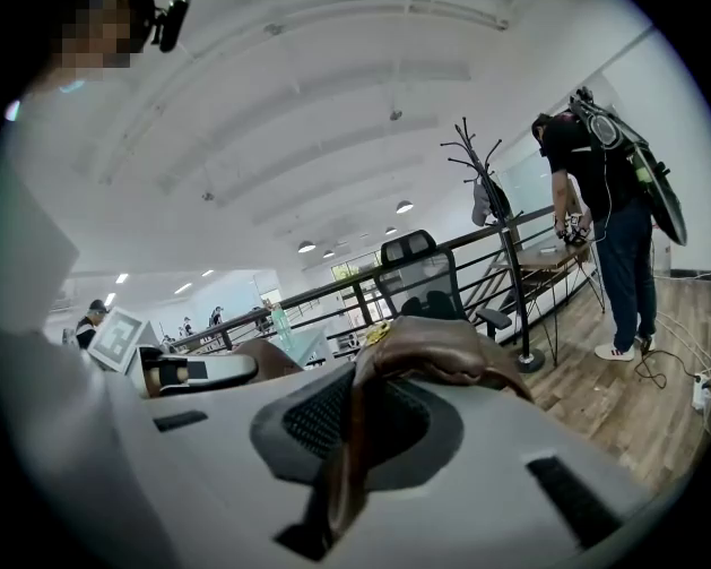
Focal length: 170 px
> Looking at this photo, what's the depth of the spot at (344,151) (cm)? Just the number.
310.9
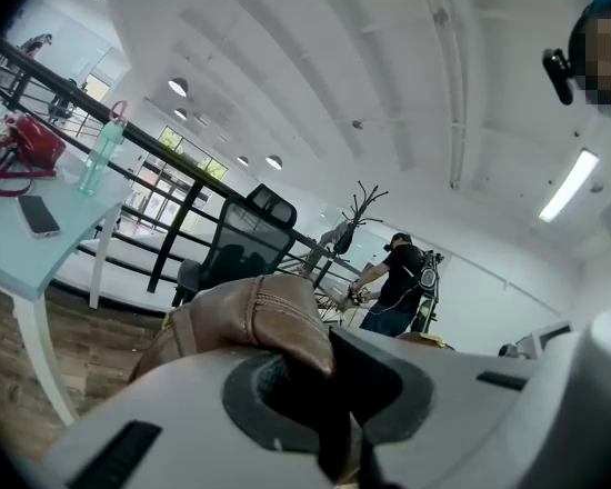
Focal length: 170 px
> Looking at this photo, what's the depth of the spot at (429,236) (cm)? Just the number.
255.5
